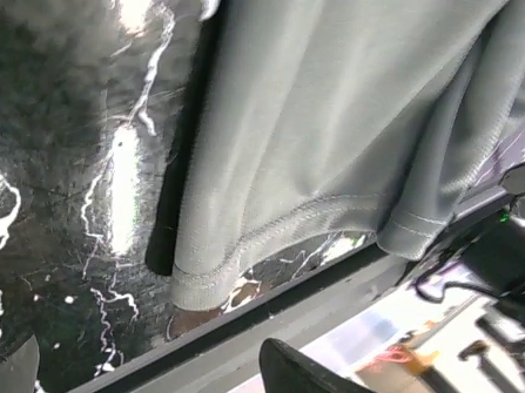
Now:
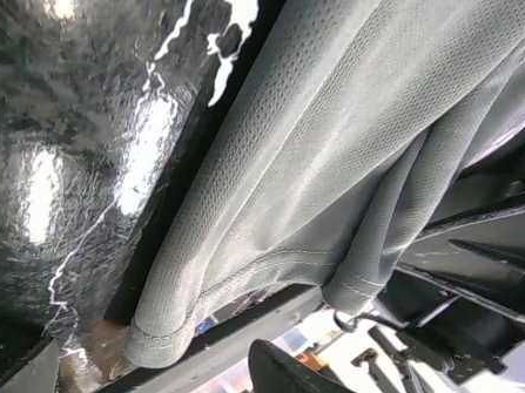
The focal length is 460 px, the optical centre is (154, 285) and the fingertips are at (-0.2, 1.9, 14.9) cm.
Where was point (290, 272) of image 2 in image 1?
[342, 220]
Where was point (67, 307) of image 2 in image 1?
[104, 242]
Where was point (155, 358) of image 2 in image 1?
[197, 299]
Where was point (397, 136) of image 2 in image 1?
[437, 53]
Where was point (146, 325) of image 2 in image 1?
[183, 263]
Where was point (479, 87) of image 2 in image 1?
out of view
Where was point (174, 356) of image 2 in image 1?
[217, 296]
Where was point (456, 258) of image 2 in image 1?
out of view
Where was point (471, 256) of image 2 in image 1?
out of view
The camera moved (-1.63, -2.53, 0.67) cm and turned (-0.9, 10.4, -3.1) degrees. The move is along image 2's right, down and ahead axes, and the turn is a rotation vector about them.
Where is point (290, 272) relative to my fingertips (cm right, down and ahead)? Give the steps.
In image 1: (342, 220)
Lens distortion: small
Without the rotation = (342, 220) rotated by (0.9, -10.4, 3.1) degrees = (254, 224)
Disparity in y = 224 - 272 = -48 px
Pixels from centre = 224 - 285 = -61 px
Depth = (focal length * move down - pixels from centre * move ahead) / disparity = (460 * (-2.53) - (-61) * 0.67) / (-48) = (-1163.8 - (-40.87)) / (-48) = -1122.93 / (-48) = 23.4 cm
Right of the camera = (x - centre x) * depth / focal length = (290 - 154) * 23.4 / 460 = 6.9 cm
Down from the camera = (y - centre y) * depth / focal length = (272 - 285) * 23.4 / 460 = -0.7 cm
Offset = (right, down, depth) - fingertips = (6.9, -0.7, 23.4) - (-0.2, 1.9, 14.9) = (7.1, -2.6, 8.5) cm
Between the fingers? no
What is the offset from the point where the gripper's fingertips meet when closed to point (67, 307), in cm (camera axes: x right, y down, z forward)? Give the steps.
In image 1: (104, 242)
Lens distortion: small
Without the rotation = (104, 242) rotated by (0.9, -10.4, 3.1) degrees = (19, 228)
Disparity in y = 228 - 307 = -79 px
Pixels from centre = 228 - 285 = -57 px
Depth = (focal length * move down - pixels from centre * move ahead) / disparity = (460 * (-2.53) - (-57) * 0.67) / (-79) = (-1163.8 - (-38.19)) / (-79) = -1125.61 / (-79) = 14.2 cm
Right of the camera = (x - centre x) * depth / focal length = (67 - 154) * 14.2 / 460 = -2.7 cm
Down from the camera = (y - centre y) * depth / focal length = (307 - 285) * 14.2 / 460 = 0.7 cm
Offset = (right, down, depth) - fingertips = (-2.7, 0.7, 14.2) - (-0.2, 1.9, 14.9) = (-2.5, -1.2, -0.7) cm
Between the fingers? maybe
